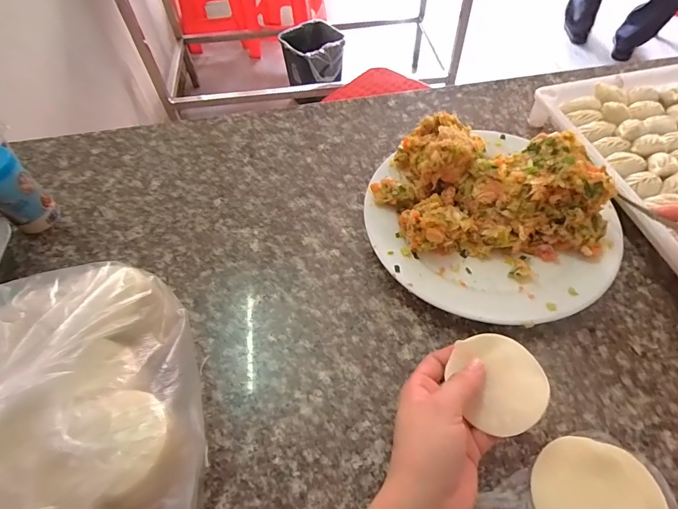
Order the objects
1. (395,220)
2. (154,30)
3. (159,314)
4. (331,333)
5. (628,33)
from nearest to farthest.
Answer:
1. (159,314)
2. (331,333)
3. (395,220)
4. (154,30)
5. (628,33)

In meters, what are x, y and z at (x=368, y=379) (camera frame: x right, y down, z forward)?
(0.026, 0.109, 0.346)

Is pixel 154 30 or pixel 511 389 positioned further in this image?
pixel 154 30

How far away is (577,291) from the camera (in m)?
0.358

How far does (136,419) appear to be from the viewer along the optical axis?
0.261 meters

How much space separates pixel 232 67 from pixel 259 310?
6.721ft

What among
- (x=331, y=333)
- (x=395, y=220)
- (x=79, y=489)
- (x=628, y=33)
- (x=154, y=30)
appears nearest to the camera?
(x=79, y=489)

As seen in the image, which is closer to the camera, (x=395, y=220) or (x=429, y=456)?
(x=429, y=456)

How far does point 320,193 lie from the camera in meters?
0.470

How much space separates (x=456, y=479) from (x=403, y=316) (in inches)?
5.99

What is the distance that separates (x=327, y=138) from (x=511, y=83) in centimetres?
28.2

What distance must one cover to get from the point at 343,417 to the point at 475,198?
23.6cm

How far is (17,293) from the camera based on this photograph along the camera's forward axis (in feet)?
0.999

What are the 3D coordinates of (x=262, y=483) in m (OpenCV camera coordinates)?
(-0.059, 0.177, 0.304)

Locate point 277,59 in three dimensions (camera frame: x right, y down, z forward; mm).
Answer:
(-314, -990, 2000)

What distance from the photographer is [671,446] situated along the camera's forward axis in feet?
1.009

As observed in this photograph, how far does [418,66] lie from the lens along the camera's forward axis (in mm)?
1840

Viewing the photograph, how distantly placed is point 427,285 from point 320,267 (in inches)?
4.35

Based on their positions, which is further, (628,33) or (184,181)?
(628,33)

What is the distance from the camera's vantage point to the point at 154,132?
54.2cm

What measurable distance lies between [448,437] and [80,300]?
291 mm

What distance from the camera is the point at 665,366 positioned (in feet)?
1.123

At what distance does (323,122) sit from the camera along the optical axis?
0.541 metres
